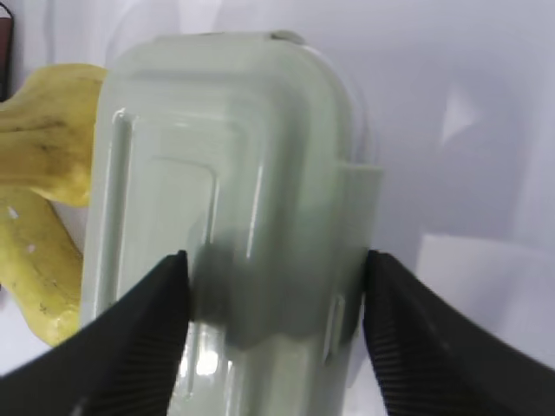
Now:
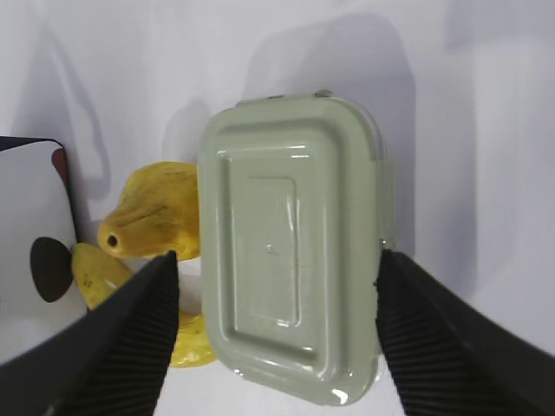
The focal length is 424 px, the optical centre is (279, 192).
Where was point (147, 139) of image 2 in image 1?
[94, 29]
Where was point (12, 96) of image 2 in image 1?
out of view
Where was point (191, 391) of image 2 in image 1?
hidden
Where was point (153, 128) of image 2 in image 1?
[104, 15]
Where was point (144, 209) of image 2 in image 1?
[28, 118]
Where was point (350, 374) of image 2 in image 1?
out of view
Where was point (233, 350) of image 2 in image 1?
hidden
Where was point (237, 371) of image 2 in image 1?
hidden
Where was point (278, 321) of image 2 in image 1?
hidden
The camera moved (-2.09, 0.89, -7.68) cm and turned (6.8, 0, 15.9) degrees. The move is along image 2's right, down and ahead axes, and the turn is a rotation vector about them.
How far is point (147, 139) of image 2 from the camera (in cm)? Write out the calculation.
Match in image 1: (94, 29)
Lens distortion: small
With the camera's turn undone = (94, 29) rotated by (-6.8, 0, -15.9) degrees = (70, 138)
Disparity in x = 70 - 147 = -77 px
Pixels from centre = 70 - 279 = -209 px
Depth = (focal length * move right - pixels from centre * move ahead) / disparity = (424 * (-2.09) - (-209) * (-7.68)) / (-77) = (-886.16 - 1605.12) / (-77) = -2491.28 / (-77) = 32.4 cm
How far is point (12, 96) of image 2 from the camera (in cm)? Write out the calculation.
Match in image 1: out of view, so can't triangulate
Depth by eye ≈ 43.4 cm
